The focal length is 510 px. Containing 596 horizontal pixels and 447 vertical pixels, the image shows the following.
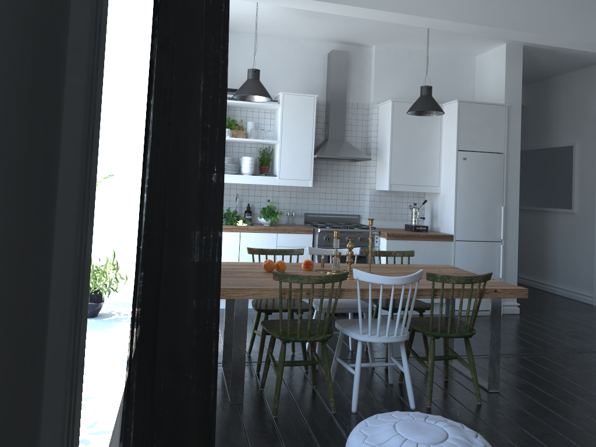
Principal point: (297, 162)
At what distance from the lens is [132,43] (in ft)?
7.49

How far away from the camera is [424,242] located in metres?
5.54

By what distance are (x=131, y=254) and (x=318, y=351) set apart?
1983 millimetres

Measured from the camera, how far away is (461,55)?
21.3 feet

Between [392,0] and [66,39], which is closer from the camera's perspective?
[66,39]

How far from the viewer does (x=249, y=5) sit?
5.10m

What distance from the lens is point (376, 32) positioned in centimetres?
577

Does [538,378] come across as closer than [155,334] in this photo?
No

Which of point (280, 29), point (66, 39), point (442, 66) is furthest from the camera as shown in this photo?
point (442, 66)

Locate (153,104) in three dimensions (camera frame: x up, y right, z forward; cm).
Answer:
(3, -7, 27)

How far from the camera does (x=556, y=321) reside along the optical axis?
5538 millimetres

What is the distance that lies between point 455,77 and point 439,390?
4145 millimetres

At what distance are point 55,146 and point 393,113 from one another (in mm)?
5458

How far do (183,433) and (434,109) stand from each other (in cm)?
503

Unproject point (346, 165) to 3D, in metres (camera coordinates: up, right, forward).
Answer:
(-0.03, 0.59, 6.26)

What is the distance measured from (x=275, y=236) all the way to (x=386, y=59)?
8.41 ft

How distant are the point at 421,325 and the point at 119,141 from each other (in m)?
2.28

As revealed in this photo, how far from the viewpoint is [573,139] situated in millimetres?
7020

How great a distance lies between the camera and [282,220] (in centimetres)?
604

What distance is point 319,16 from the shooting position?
17.4 feet

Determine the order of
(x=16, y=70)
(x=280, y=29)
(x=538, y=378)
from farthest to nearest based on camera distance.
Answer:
1. (x=280, y=29)
2. (x=538, y=378)
3. (x=16, y=70)

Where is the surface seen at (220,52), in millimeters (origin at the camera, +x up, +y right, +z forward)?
(86, -61, 403)
